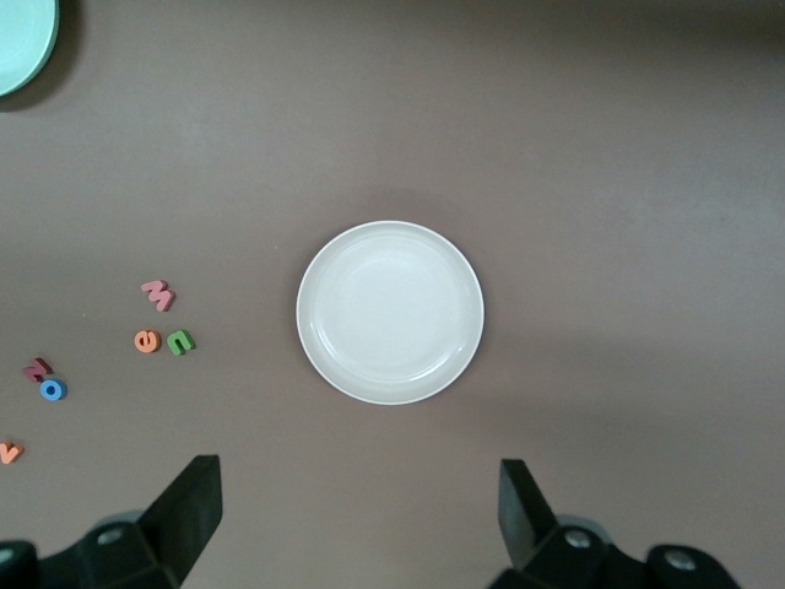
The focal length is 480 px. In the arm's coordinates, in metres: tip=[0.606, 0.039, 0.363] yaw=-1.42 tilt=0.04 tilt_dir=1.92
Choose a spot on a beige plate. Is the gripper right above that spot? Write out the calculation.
Beige plate: at (390, 312)
Spot straight below the gripper: (396, 310)
Offset right in the picture: about -0.007 m
Offset up in the picture: about -0.002 m
Picture right, in the arm's axes = (cos(yaw), sin(yaw)) = (cos(-1.42), sin(-1.42)) = (0.150, -0.989)
Picture up, in the arm's axes = (-sin(yaw), cos(yaw)) = (0.989, 0.150)
Move = offset right * picture right + offset up * picture up = -0.007 * (0.150, -0.989) + (-0.002) * (0.989, 0.150) = (-0.003, 0.007) m
Target = tip + move = (0.606, 0.039) + (-0.003, 0.007) = (0.603, 0.046) m
Distance to move = sqrt((-0.003)^2 + 0.007^2) = 0.008 m
Lined up (within 0.02 m)? 0.008 < 0.02, so yes
